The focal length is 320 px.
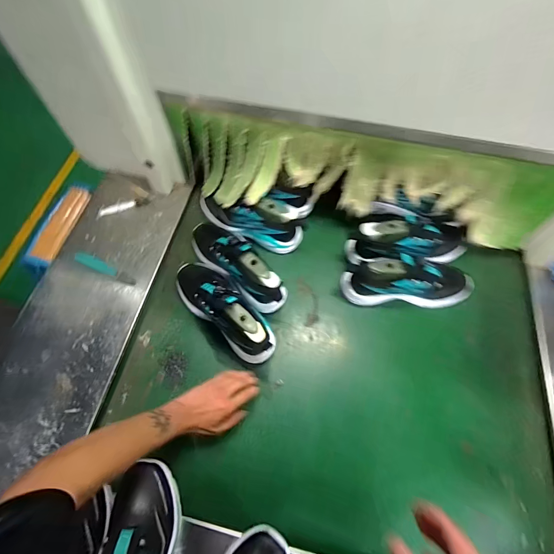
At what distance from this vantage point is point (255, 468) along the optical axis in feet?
1.918

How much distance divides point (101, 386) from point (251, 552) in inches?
14.15

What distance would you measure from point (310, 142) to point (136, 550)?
0.681 meters

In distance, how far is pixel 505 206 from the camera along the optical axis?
643 millimetres

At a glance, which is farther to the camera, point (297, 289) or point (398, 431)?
point (297, 289)

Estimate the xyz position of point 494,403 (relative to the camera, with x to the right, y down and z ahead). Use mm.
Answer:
(408, 237, 630)

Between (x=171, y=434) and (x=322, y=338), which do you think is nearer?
(x=171, y=434)

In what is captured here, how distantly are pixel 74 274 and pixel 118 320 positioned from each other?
6.32 inches

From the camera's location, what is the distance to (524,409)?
0.630m

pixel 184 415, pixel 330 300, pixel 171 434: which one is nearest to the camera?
pixel 171 434

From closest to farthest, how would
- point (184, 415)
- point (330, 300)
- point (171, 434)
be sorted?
point (171, 434)
point (184, 415)
point (330, 300)

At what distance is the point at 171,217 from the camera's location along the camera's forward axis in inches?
29.45

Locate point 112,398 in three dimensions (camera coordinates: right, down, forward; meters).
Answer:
(-0.315, 0.229, 0.606)

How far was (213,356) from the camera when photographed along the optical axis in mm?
648

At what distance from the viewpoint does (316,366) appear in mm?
653

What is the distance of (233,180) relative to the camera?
27.65 inches

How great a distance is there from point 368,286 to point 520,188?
0.332 meters

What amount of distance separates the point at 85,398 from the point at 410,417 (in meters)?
0.600

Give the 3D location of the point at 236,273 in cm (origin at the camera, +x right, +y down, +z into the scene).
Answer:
(-8.4, -0.8, 63.4)

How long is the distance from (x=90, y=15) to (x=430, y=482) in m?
0.916

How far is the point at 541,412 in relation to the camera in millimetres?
627

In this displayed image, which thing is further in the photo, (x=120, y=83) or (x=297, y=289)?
(x=297, y=289)

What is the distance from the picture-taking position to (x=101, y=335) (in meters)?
0.625
